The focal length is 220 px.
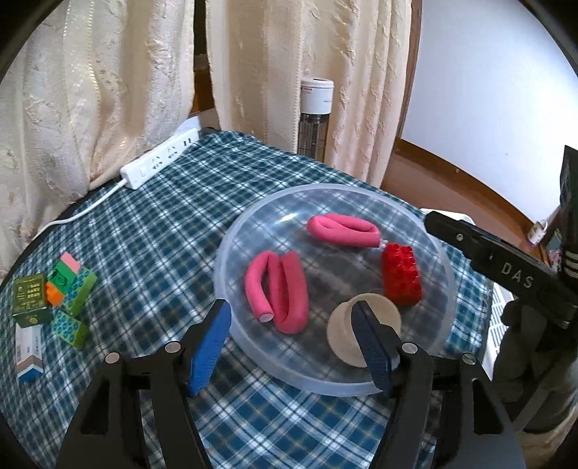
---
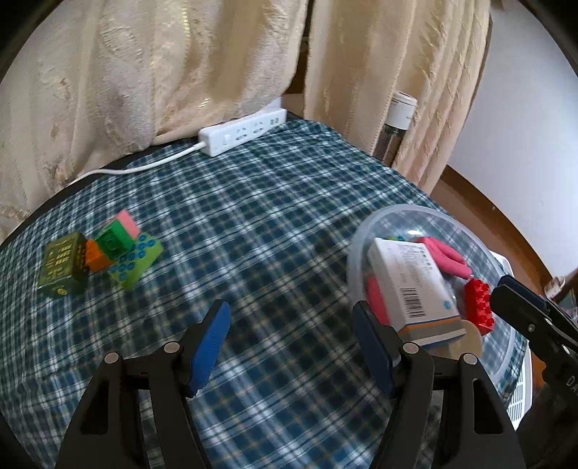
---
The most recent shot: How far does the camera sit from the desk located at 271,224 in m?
0.238 metres
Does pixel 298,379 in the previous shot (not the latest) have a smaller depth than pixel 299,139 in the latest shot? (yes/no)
Yes
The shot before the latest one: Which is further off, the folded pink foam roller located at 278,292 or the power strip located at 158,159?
The power strip
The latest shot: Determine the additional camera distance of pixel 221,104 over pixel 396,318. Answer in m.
0.154 metres
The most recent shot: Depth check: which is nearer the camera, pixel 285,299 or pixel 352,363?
Pixel 352,363
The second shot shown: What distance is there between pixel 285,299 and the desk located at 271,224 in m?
0.088 metres
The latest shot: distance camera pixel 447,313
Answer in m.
0.137 metres
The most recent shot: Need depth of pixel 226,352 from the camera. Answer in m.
0.151 metres
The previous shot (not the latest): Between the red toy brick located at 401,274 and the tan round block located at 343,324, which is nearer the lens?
The tan round block
